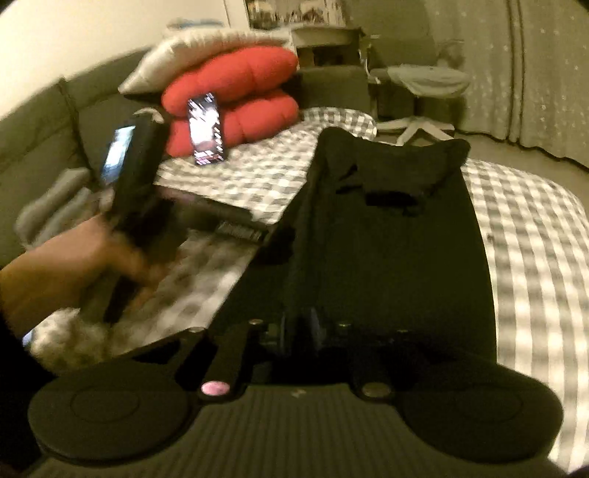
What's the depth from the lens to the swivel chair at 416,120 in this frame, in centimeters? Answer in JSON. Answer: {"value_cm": 134}
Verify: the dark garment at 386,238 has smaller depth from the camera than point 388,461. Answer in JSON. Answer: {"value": false}
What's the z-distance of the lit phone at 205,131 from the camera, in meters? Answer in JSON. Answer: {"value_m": 0.52}
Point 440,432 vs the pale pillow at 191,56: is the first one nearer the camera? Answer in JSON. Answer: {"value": true}
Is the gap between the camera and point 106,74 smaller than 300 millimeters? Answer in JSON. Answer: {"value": false}
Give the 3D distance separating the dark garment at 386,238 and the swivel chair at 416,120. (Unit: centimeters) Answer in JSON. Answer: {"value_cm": 143}
